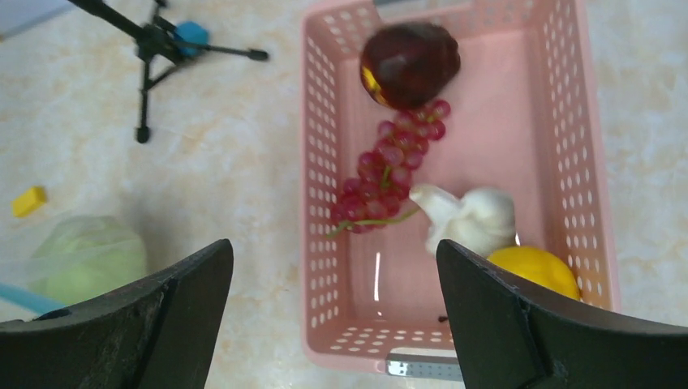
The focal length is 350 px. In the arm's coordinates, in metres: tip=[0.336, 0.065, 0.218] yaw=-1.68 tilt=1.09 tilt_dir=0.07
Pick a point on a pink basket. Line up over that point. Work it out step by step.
Pink basket: at (519, 146)
Where the gripper would land: (404, 257)
Offset right in the image ≈ 0.106 m
Offset up in the image ≈ 0.097 m
Image right, in the arm's axes = (cos(yaw), sin(yaw)) = (cos(-1.68), sin(-1.68)) = (-0.109, -0.994)
Image up, in the arm's axes = (-sin(yaw), cos(yaw)) = (0.994, -0.109)
Move = offset right × image right + offset up × image up = 0.106 × (-0.109, -0.994) + 0.097 × (0.994, -0.109) = (0.085, -0.116) m
Goal = tip + move = (0.336, 0.065) + (0.085, -0.116) = (0.421, -0.051) m
Distance to move = √(0.085² + (-0.116)²) = 0.144 m
Lined up before moving (within 0.02 m)? 0.144 ≥ 0.02, so no
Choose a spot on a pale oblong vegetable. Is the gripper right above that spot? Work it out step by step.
Pale oblong vegetable: at (474, 220)
Where the gripper would land: (404, 257)
Offset right in the image ≈ 0.062 m
Offset up in the image ≈ 0.028 m
Image right, in the arm's axes = (cos(yaw), sin(yaw)) = (cos(-1.68), sin(-1.68)) = (-0.109, -0.994)
Image up, in the arm's axes = (-sin(yaw), cos(yaw)) = (0.994, -0.109)
Move = offset right × image right + offset up × image up = 0.062 × (-0.109, -0.994) + 0.028 × (0.994, -0.109) = (0.021, -0.065) m
Goal = tip + move = (0.336, 0.065) + (0.021, -0.065) = (0.357, 0.000) m
Distance to move = √(0.021² + (-0.065)²) = 0.068 m
Lined up (within 0.02 m)? 0.068 ≥ 0.02, so no
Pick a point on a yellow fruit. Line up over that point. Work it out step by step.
Yellow fruit: at (529, 262)
Where the gripper would land: (404, 257)
Offset right in the image ≈ 0.096 m
Offset up in the image ≈ -0.006 m
Image right, in the arm's axes = (cos(yaw), sin(yaw)) = (cos(-1.68), sin(-1.68)) = (-0.109, -0.994)
Image up, in the arm's axes = (-sin(yaw), cos(yaw)) = (0.994, -0.109)
Move = offset right × image right + offset up × image up = 0.096 × (-0.109, -0.994) + (-0.006) × (0.994, -0.109) = (-0.016, -0.095) m
Goal = tip + move = (0.336, 0.065) + (-0.016, -0.095) = (0.320, -0.030) m
Distance to move = √((-0.016)² + (-0.095)²) = 0.096 m
Lined up before moving (within 0.02 m)? 0.096 ≥ 0.02, so no
